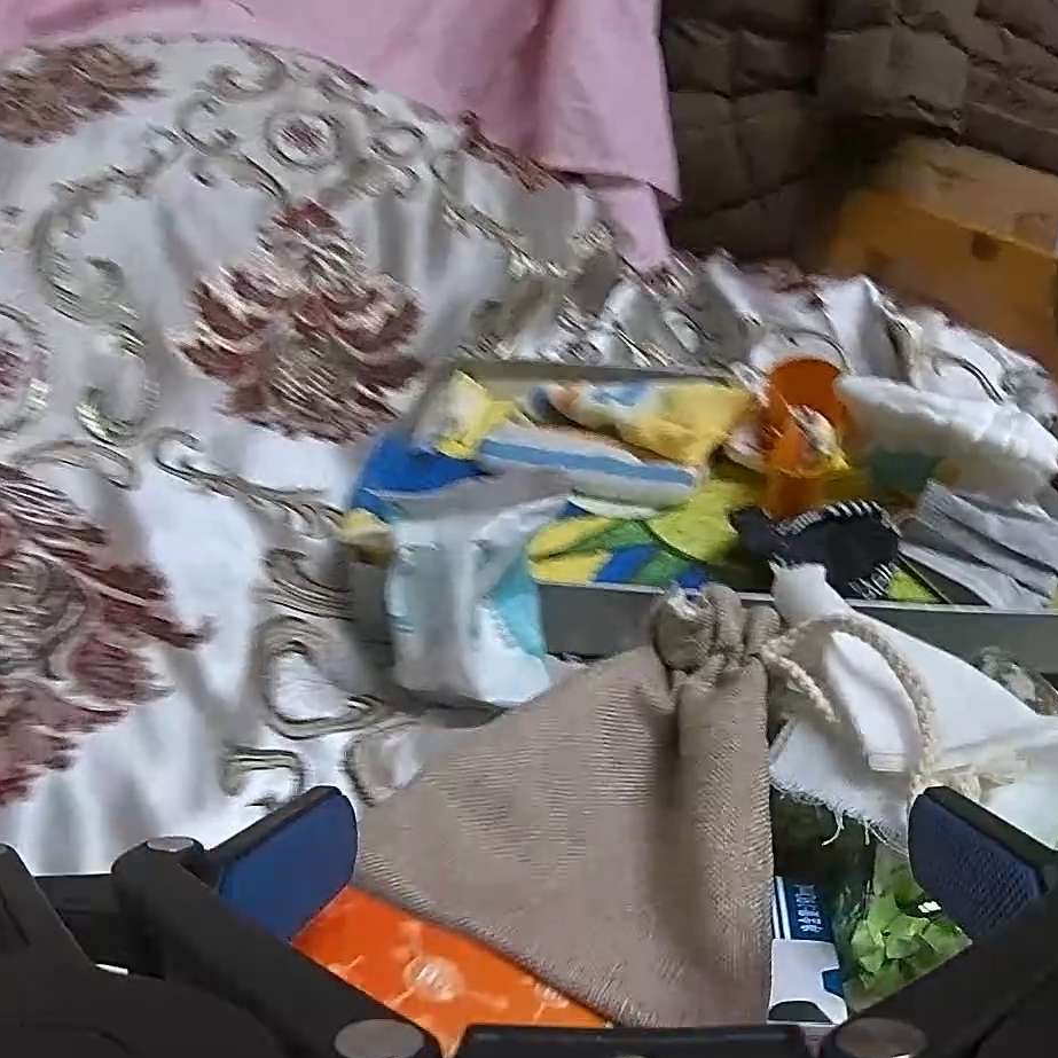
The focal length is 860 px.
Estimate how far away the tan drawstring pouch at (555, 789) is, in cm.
21.7
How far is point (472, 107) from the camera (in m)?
0.840
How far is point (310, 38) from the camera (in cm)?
74.6
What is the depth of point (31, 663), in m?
0.233
